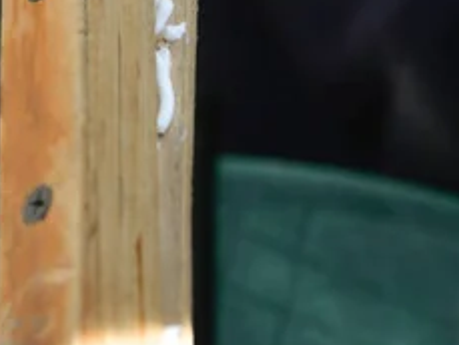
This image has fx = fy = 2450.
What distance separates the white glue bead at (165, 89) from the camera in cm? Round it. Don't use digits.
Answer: Seventy-six centimetres
